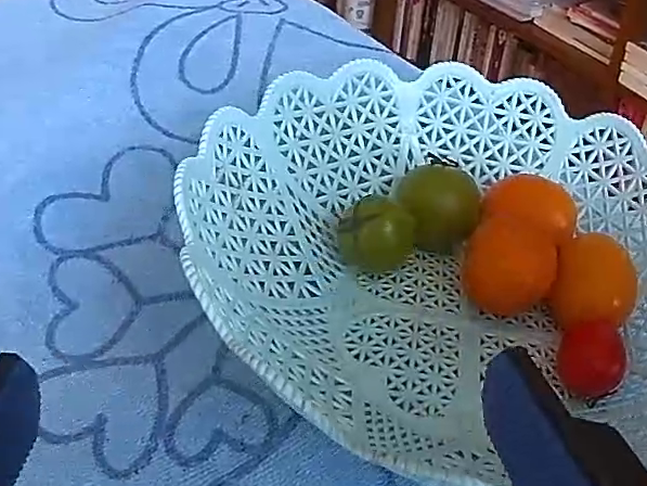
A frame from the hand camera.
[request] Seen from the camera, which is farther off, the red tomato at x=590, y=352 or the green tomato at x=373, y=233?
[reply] green tomato
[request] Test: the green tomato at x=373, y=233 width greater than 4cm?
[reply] No
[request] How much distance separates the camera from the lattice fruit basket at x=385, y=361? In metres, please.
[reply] 0.219
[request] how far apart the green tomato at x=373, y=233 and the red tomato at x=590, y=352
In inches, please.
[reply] 3.5
